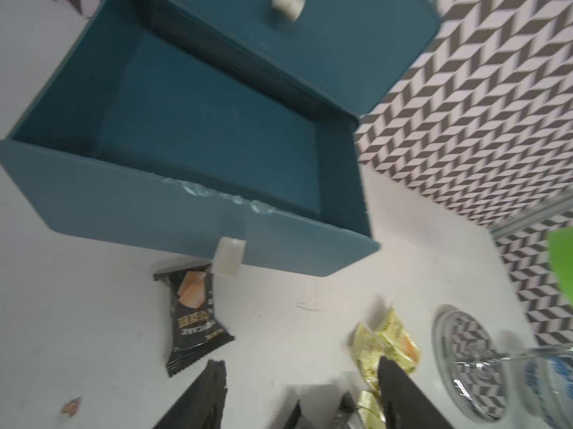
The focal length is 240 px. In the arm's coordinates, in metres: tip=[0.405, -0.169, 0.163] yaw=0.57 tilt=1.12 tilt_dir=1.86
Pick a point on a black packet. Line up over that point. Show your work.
Black packet: at (198, 334)
Spot straight below the gripper: (194, 378)
Error right in the image ~ -0.006 m
Error up in the image ~ 0.030 m
Image right, in the arm's axes = (cos(yaw), sin(yaw)) = (cos(0.57), sin(0.57)) = (0.842, 0.540)
Image up, in the arm's axes = (-sin(yaw), cos(yaw)) = (-0.540, 0.842)
Move = error right * image right + error up * image up = -0.006 * (0.842, 0.540) + 0.030 * (-0.540, 0.842) = (-0.021, 0.022) m
Goal = tip + move = (0.405, -0.169) + (-0.021, 0.022) = (0.384, -0.147) m
Distance to move = sqrt((-0.021)**2 + 0.022**2) = 0.030 m
Already lined up (within 0.02 m)? 0.030 >= 0.02, so no
